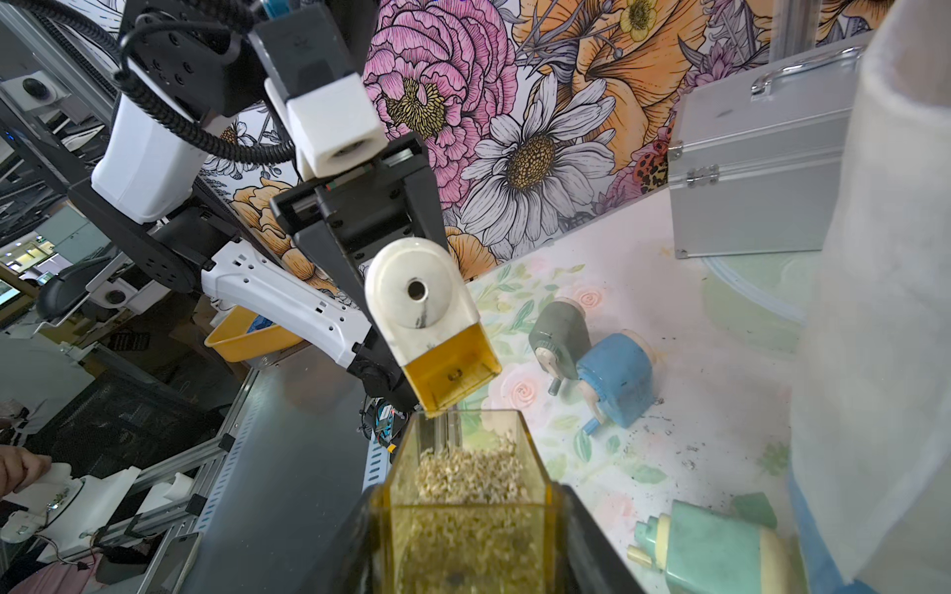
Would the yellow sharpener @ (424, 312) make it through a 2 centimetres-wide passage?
no
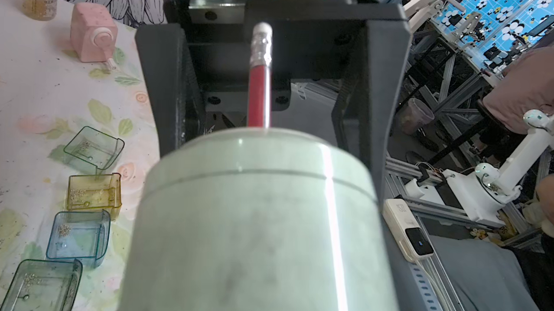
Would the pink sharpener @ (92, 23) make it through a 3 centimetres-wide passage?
no
